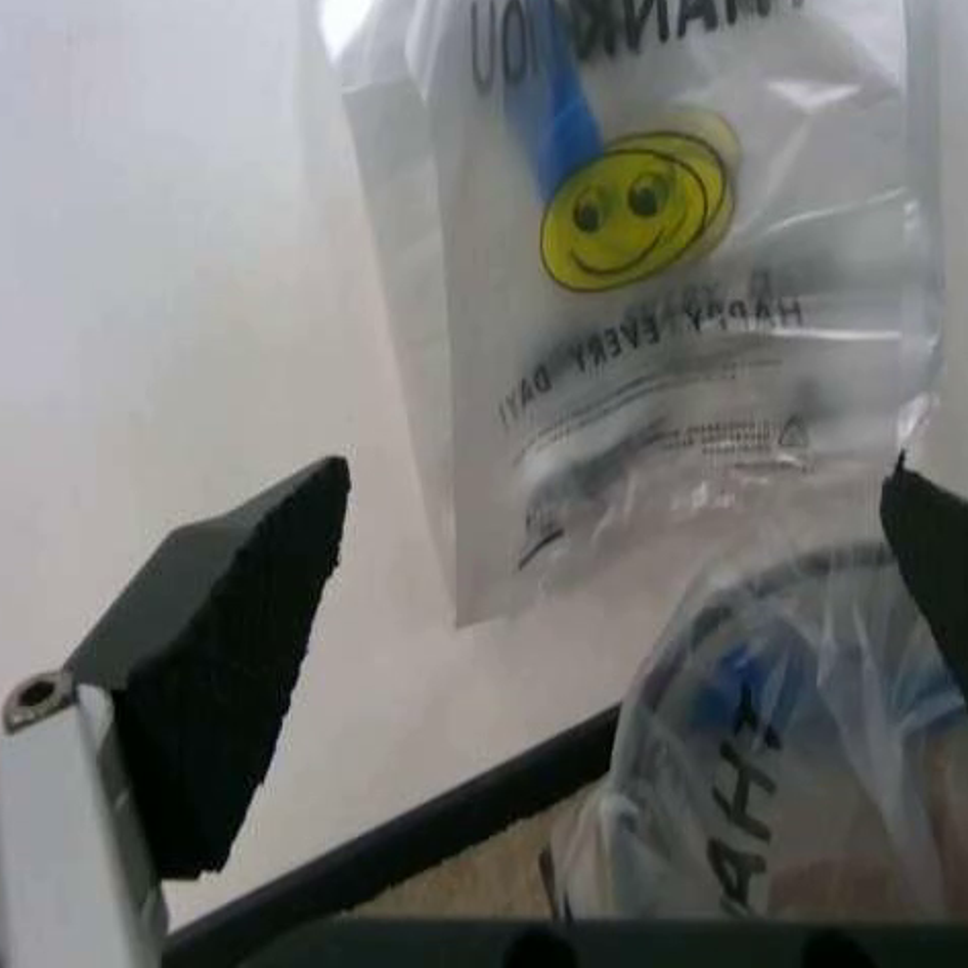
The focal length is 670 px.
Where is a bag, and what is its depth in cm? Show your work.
Location: (651, 199)
Endpoints: (388, 304), (940, 291)
Size in pixels = sqrt((940 - 388)^2 + (304 - 291)^2) = 552 px
Physical size ≈ 32.0 cm
Distance = focal length * physical size / size in pixels = 670 * 32.0 / 552 = 38.8 cm
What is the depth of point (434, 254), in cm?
33.9
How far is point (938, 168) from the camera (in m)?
0.37
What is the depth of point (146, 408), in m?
0.39
